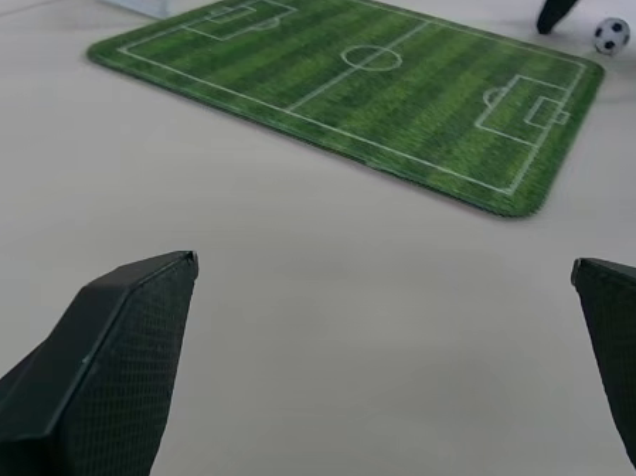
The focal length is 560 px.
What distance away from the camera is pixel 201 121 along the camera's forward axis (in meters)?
0.246

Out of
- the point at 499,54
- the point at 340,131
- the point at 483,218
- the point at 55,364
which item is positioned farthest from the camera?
the point at 499,54

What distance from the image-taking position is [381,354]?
0.148m

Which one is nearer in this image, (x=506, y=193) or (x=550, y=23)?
(x=506, y=193)

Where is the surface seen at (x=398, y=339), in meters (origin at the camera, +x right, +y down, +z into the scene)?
(0.022, 0.028, 0.153)

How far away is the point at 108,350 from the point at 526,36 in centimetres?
37.7

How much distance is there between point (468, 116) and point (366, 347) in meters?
0.157

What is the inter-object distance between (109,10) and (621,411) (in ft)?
1.167

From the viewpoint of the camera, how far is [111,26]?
12.76 inches

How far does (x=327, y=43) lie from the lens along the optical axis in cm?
32.6

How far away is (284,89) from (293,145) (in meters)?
0.050

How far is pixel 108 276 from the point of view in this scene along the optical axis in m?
0.081

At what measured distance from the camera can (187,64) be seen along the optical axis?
0.285 m

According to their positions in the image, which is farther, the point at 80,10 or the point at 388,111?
the point at 80,10

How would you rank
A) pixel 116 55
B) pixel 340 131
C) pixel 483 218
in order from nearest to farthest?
pixel 483 218, pixel 340 131, pixel 116 55

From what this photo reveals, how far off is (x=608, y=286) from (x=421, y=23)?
0.319 metres

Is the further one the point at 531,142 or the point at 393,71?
the point at 393,71

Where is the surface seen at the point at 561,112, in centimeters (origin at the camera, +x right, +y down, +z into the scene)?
(12.5, -6.4, 27.9)

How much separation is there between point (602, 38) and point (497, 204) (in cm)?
22.3

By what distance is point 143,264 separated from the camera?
0.088 m

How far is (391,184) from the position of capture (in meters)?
0.216

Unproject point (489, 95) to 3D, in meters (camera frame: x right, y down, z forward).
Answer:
(0.090, -0.075, 0.288)

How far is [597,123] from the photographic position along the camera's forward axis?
273mm
